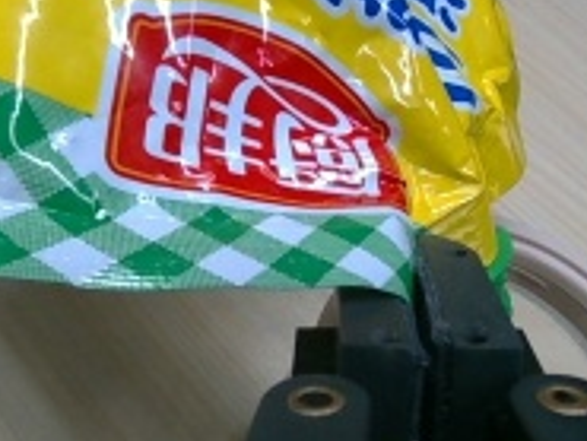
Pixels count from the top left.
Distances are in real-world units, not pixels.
Straight-line distance, point (x=366, y=347) to point (x=579, y=182): 30.5 centimeters.
Measured from the camera, point (x=14, y=33) is 8.0 centimeters away.
A straight line from point (x=312, y=84) to point (x=14, y=33) would be 3.7 centimeters long.
Measured from the camera, the farther of point (x=474, y=68) and point (x=312, y=84) is point (x=474, y=68).
Point (x=414, y=353) and point (x=382, y=65) are 4.3 centimeters apart.
The range offset of point (x=382, y=65) beyond point (x=366, y=347) is 2.1 centimeters.
As for point (x=414, y=353) and point (x=579, y=182), the farther away is point (x=579, y=182).
